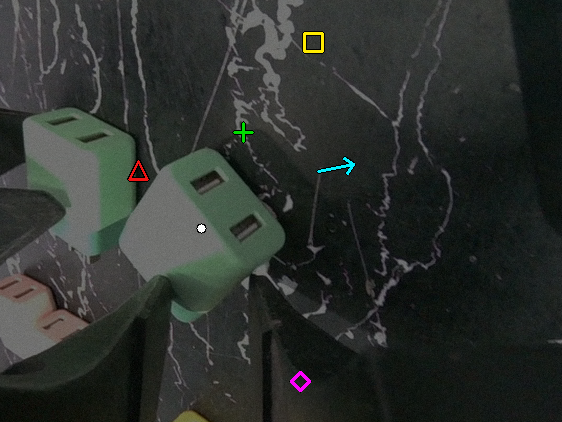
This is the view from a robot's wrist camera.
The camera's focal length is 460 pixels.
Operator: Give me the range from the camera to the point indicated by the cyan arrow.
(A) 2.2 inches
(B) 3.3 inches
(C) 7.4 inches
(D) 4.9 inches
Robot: D
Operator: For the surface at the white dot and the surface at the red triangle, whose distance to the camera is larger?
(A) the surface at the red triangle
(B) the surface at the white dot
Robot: A
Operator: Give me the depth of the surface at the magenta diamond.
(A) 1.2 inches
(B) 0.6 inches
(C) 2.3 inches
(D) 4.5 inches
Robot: C
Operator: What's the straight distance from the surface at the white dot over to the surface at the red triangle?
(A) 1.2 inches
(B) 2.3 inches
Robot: B
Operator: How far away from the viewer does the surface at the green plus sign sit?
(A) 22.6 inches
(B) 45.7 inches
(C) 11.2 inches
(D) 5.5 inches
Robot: D
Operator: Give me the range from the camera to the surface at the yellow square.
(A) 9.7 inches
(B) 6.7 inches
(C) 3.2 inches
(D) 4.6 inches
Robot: D
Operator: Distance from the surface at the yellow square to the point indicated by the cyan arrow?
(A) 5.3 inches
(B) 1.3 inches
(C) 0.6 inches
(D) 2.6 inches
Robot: B
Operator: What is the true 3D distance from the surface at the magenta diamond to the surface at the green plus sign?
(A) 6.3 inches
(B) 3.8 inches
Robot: B
